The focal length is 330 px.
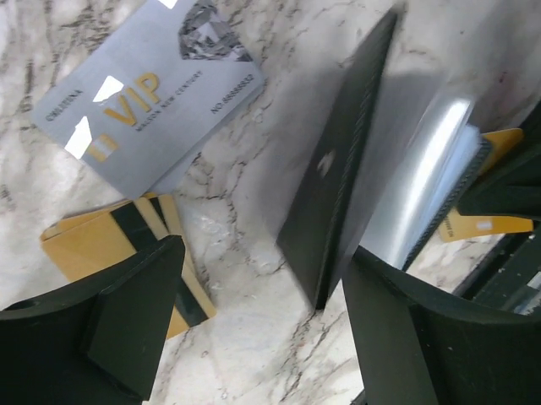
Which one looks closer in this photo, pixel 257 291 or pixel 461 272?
pixel 257 291

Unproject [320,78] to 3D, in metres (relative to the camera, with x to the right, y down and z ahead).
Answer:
(0.025, -0.066, 0.169)

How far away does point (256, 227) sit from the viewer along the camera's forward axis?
0.19 m

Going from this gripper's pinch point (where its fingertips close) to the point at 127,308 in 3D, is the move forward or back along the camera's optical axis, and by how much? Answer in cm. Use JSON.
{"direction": "back", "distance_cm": 5.4}

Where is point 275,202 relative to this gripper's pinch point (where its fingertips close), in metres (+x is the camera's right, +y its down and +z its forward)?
(0.008, -0.021, 0.039)

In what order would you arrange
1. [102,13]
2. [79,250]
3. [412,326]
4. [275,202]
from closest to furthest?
[412,326]
[102,13]
[79,250]
[275,202]

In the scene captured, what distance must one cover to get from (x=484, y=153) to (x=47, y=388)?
189mm

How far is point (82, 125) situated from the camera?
140 millimetres

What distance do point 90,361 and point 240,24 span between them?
0.465ft

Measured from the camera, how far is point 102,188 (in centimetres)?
15.8

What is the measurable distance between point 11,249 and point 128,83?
97 millimetres

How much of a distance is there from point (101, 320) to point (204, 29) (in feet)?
0.40

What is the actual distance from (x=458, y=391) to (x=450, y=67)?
0.18 metres

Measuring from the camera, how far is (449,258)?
0.25 meters

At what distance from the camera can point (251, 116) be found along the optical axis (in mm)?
166

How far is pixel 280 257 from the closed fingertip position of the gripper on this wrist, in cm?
5.6

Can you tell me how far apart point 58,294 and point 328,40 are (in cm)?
15.5

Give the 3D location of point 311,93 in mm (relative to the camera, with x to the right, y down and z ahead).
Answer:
(20, -59, 170)

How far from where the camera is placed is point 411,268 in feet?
0.79

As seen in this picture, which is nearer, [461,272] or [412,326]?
[412,326]

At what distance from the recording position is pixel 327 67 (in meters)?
0.17

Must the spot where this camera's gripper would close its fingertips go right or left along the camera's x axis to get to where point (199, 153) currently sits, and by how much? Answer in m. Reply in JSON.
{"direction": "left", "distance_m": 0.030}

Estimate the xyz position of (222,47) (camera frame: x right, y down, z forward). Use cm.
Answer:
(-2.2, -7.0, 14.5)

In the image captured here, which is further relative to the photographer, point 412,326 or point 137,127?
point 137,127

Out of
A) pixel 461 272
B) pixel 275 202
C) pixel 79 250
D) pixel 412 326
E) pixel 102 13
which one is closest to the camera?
pixel 412 326

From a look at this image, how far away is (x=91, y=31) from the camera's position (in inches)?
5.26

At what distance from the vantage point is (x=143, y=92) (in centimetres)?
14.2
